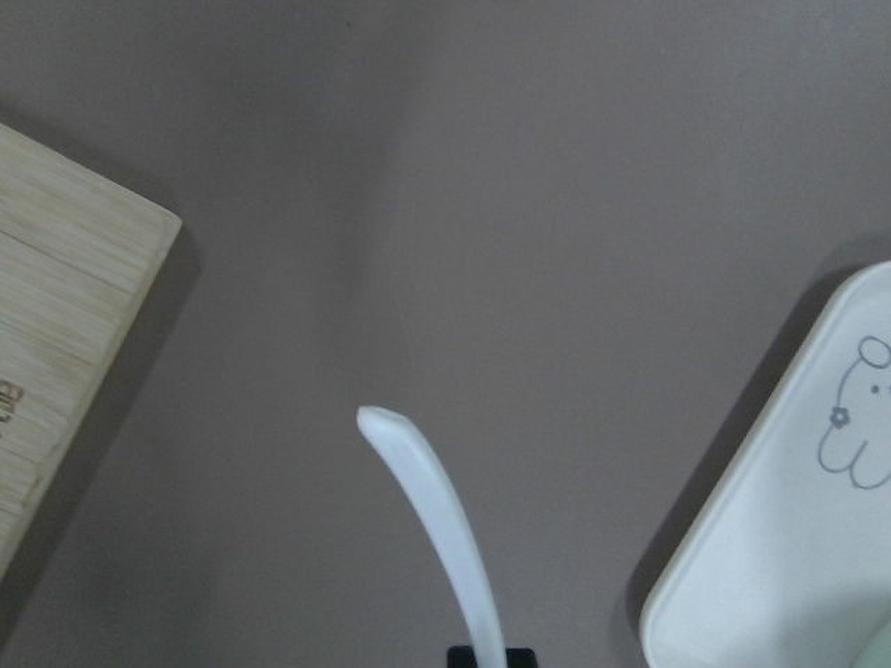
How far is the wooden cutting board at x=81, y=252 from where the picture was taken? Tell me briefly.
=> Its depth is about 24.7 centimetres.
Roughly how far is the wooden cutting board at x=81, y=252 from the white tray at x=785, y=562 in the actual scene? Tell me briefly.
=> Best guess: 33.3 centimetres.
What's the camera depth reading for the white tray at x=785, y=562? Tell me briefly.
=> It's about 30.2 centimetres away.
